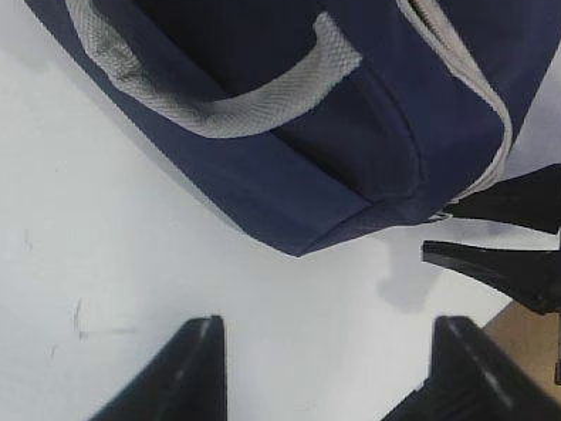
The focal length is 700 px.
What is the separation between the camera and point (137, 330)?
402 millimetres

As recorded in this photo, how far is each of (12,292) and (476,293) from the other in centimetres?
28.2

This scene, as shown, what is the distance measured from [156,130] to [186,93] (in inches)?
3.33

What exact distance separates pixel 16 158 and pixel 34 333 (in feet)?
0.32

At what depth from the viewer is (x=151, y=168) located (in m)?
0.41

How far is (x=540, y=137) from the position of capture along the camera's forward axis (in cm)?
48.4

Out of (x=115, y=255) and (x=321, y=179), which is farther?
(x=115, y=255)

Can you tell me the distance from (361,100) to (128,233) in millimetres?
217

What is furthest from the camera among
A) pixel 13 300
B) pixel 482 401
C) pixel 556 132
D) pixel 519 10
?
pixel 556 132

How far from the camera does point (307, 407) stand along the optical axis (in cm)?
42.1

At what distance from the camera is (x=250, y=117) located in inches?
10.23

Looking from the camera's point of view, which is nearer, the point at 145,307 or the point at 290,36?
the point at 290,36

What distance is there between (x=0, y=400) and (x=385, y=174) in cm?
24.8

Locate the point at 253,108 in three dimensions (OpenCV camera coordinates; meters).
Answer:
(-0.010, -0.038, 0.258)

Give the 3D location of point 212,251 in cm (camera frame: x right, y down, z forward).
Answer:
(-4.0, 2.4, 41.9)

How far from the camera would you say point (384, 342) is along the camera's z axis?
0.44 metres

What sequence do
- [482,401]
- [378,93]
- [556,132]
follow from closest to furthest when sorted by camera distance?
1. [482,401]
2. [378,93]
3. [556,132]

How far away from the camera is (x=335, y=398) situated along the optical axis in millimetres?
426

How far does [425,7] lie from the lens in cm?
24.6

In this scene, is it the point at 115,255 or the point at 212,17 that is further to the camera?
the point at 115,255

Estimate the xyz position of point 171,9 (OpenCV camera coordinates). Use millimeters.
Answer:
(-44, -81, 282)

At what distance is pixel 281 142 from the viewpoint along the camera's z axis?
11.14 inches

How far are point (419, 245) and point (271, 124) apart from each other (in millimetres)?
222
